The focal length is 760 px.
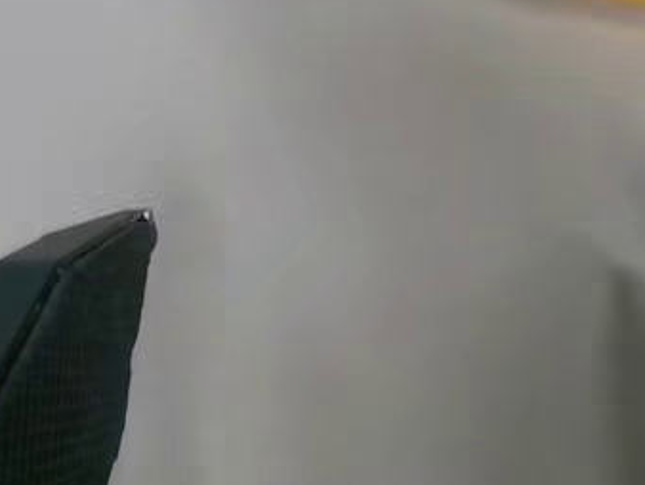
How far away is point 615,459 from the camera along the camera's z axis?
0.320ft

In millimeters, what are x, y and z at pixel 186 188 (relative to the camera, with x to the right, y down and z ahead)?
(-23, -9, 128)

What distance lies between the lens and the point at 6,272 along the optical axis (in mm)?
74

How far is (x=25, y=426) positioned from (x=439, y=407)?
5.7 centimetres

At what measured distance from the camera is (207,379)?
108 millimetres

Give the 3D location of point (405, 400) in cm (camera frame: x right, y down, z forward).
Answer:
(1.1, 2.2, 10.5)

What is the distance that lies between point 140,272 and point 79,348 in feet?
0.067

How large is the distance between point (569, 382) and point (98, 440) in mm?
62

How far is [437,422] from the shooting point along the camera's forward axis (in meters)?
0.103

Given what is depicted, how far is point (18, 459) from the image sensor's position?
0.063 m

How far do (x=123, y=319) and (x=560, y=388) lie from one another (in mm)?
59

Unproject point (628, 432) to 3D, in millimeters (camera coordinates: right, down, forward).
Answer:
(40, 25, 99)

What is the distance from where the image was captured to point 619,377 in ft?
0.340

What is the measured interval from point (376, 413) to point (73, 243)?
4.7 cm

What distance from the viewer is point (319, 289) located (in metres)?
0.114

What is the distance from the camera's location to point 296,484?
0.329ft

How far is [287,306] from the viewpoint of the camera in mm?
113
